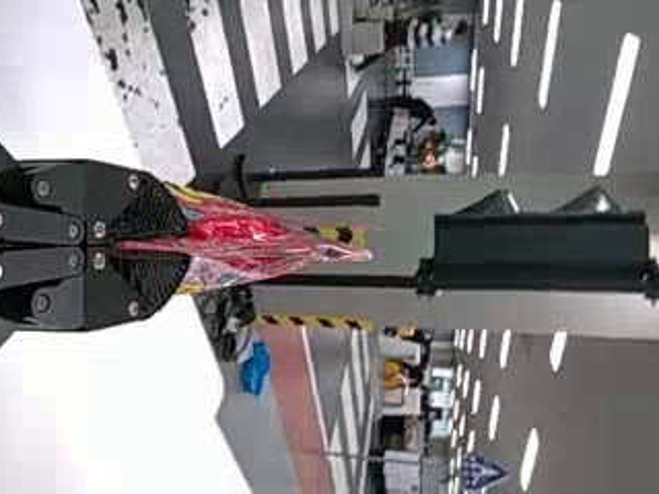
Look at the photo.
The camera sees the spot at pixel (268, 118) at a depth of 3.29 m.
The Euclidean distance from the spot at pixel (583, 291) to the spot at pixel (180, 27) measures 2.05 m.
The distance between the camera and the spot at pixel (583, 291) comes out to 1.53 m.
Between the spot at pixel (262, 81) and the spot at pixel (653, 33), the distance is 2.74 m.
